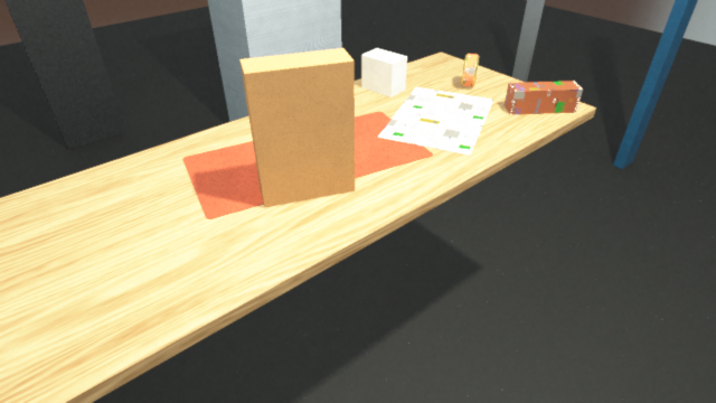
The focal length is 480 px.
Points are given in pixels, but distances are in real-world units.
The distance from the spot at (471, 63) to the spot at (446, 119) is 207 millimeters.
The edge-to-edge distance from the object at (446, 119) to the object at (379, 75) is 23 millimeters.
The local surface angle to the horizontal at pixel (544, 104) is 90°.
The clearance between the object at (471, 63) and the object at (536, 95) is 107 millimeters.
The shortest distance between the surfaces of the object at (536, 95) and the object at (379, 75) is 263 millimeters.
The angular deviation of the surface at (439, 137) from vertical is 90°.
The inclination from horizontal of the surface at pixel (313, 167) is 90°.
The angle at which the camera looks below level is 37°.
